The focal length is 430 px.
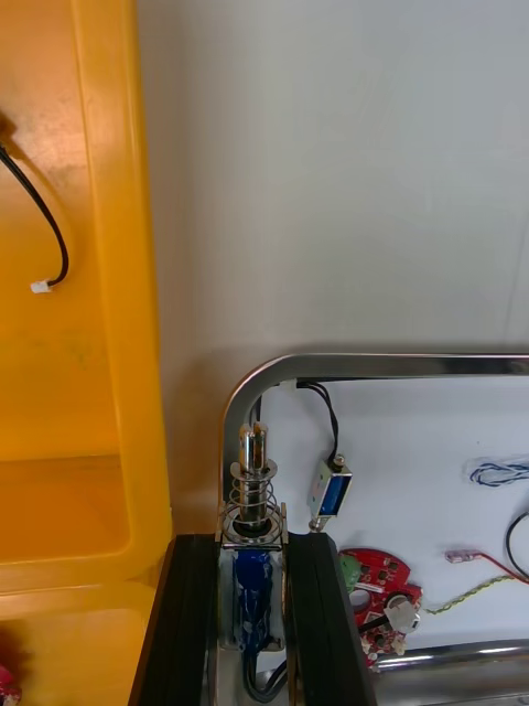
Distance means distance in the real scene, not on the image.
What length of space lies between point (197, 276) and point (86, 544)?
12.6 cm

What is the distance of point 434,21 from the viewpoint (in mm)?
189

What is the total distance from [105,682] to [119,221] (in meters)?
0.30

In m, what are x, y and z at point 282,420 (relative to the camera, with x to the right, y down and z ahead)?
(0.015, 0.043, 0.236)

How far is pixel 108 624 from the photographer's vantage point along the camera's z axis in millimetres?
265

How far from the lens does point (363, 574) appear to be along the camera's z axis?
0.27 metres

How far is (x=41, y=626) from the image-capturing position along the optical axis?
10.20 inches

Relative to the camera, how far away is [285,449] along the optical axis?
0.24m

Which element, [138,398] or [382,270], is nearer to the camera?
[138,398]

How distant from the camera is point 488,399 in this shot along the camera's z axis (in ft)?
0.82

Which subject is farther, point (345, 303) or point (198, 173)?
point (345, 303)

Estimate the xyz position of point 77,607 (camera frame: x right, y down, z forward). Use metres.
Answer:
(-0.073, 0.110, 0.178)

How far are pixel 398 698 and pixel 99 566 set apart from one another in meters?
0.24

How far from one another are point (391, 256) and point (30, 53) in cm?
18.1

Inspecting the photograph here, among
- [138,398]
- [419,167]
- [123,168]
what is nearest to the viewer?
[123,168]

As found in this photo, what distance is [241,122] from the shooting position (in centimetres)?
19.2

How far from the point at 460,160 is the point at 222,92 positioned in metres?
0.12

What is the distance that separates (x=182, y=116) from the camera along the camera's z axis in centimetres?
18.8

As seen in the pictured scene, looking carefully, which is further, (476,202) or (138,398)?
(476,202)

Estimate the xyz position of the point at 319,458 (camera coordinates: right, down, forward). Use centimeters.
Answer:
(3.7, 6.6, 24.6)

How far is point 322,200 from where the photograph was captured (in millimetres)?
206

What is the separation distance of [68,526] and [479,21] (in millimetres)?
286

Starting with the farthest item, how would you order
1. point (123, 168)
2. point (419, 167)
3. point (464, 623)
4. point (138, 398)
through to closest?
point (464, 623) → point (419, 167) → point (138, 398) → point (123, 168)
